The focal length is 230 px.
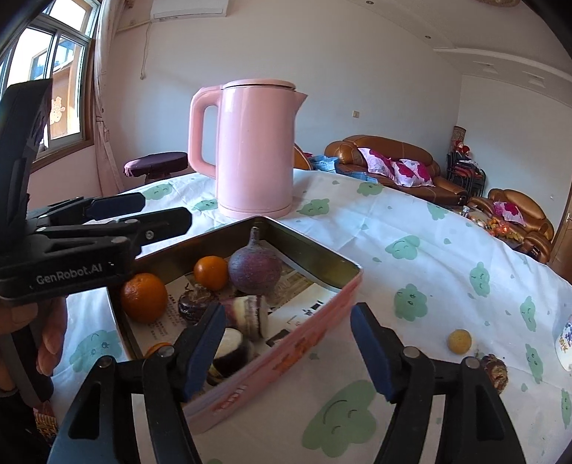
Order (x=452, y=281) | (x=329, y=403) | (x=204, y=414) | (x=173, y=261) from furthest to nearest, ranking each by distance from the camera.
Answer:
(x=452, y=281)
(x=173, y=261)
(x=329, y=403)
(x=204, y=414)

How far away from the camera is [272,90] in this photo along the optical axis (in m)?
0.286

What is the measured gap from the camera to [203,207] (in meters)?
0.398

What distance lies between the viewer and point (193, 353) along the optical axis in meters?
0.067

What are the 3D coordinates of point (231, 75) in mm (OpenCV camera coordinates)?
(-564, -1639, 1912)

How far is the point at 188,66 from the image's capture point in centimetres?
170.2

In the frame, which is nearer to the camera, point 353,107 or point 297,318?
point 297,318

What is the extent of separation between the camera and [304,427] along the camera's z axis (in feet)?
0.354

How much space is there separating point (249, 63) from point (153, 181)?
1.550 meters

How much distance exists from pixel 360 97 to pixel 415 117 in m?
1.126

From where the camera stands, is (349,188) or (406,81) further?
(406,81)

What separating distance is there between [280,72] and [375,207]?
240.6cm

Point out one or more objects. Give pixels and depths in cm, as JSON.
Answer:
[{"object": "pink tin tray", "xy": [323, 275], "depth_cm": 24.0}, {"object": "tall pink kettle", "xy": [255, 146], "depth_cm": 32.6}, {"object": "small yellow fruit", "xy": [460, 340], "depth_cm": 15.1}, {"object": "purple round root", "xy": [255, 266], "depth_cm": 19.6}, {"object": "dark brown fruit", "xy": [194, 300], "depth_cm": 17.3}]

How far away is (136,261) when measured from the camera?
179 mm

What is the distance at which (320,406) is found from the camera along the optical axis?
12.2 cm

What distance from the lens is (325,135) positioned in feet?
8.399

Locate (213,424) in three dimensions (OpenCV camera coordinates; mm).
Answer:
(-47, 123, 102)

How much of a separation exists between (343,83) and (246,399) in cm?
302.2
